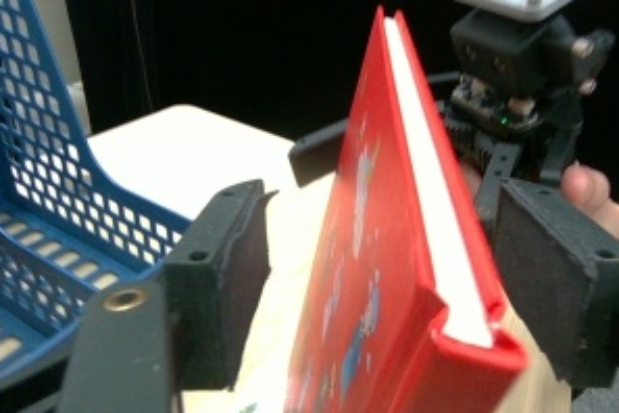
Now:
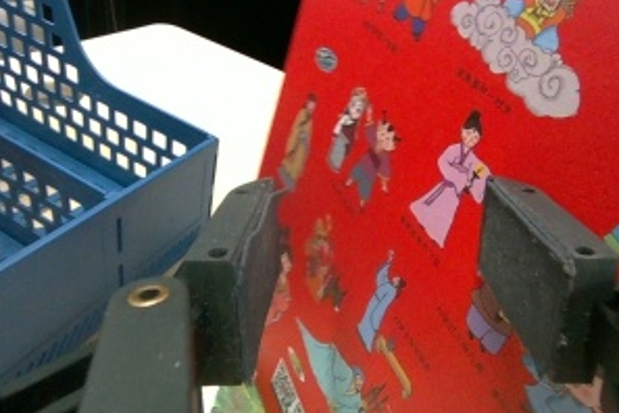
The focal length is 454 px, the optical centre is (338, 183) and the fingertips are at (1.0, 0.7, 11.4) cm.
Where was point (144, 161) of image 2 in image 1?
[151, 250]
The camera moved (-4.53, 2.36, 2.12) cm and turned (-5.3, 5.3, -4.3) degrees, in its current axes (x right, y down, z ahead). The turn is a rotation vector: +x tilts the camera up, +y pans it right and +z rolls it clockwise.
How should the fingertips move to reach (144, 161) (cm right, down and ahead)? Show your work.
In image 1: (151, 250)
Lens distortion: small
With the camera's turn undone = (151, 250) rotated by (5.3, -5.3, 4.3) degrees = (98, 193)
Disparity in x = 98 - 144 = -46 px
Pixels from centre = 98 - 338 = -240 px
Depth = (focal length * move right - pixels from centre * move ahead) / disparity = (454 * (-4.53) - (-240) * 2.12) / (-46) = (-2056.62 - (-508.8)) / (-46) = -1547.82 / (-46) = 33.6 cm
Right of the camera = (x - centre x) * depth / focal length = (144 - 338) * 33.6 / 454 = -14.4 cm
Down from the camera = (y - centre y) * depth / focal length = (161 - 183) * 33.6 / 454 = -1.6 cm
From the fingertips = (right, down, depth) - fingertips = (-14.4, -1.6, 33.6) - (1.0, 0.7, 11.4) = (-15.4, -2.3, 22.2) cm
Between the fingers? no
